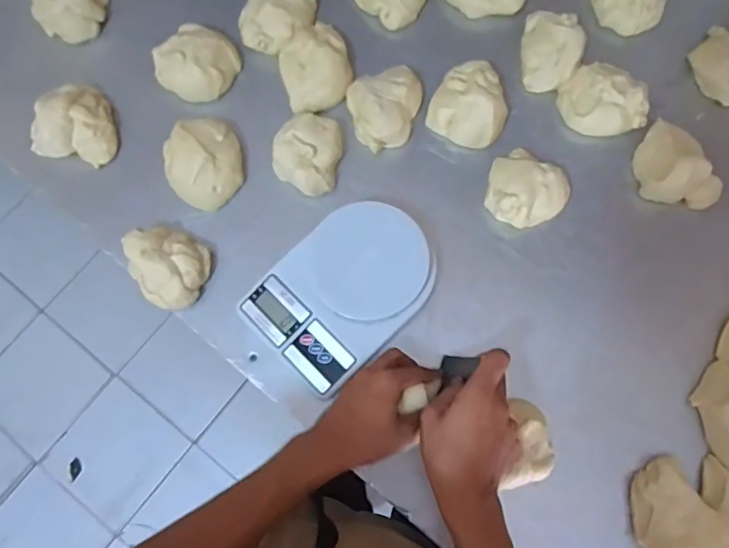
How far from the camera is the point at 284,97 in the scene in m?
0.689

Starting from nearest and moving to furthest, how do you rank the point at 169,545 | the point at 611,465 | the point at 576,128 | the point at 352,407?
the point at 169,545, the point at 352,407, the point at 611,465, the point at 576,128

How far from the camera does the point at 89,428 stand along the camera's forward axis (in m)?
1.534

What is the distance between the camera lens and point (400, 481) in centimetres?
57.3

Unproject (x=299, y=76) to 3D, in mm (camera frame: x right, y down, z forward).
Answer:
(-78, -245, 673)

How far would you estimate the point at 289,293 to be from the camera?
24.06 inches

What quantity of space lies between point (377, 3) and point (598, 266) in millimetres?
443

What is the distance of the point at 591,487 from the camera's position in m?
0.573

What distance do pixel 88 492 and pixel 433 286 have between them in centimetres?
133.6

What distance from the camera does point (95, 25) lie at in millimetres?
730

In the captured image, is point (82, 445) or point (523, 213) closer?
point (523, 213)

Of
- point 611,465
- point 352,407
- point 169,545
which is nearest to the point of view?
point 169,545

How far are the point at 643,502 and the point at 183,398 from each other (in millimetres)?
1290

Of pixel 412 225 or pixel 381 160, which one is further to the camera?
pixel 381 160

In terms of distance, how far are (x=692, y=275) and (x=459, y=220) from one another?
295mm

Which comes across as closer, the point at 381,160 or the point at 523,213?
the point at 523,213

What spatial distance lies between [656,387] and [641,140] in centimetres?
30.2

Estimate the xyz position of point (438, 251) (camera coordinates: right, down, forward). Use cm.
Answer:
(9.2, -2.7, 64.1)

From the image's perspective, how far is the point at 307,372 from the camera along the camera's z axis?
59.1cm

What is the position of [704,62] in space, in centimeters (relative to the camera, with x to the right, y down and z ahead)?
(43.1, -26.7, 64.6)

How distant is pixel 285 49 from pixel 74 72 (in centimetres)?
30.3

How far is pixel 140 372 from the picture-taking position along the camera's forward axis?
156.5 centimetres

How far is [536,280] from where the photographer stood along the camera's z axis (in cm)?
63.2
